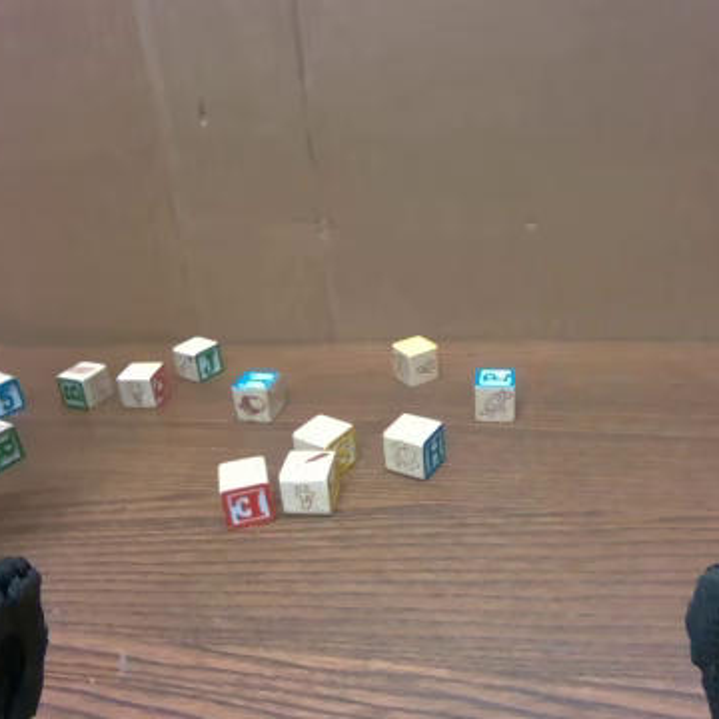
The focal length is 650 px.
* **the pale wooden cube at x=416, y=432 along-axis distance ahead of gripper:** 30.2 cm.
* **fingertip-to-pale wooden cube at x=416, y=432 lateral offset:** Right: 2.1 cm.
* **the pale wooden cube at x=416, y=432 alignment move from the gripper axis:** Right: 2.1 cm, down: 15.4 cm.
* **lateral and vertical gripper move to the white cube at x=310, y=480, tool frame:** Left: 4.5 cm, down: 16.1 cm.
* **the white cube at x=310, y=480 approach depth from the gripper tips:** 25.6 cm.
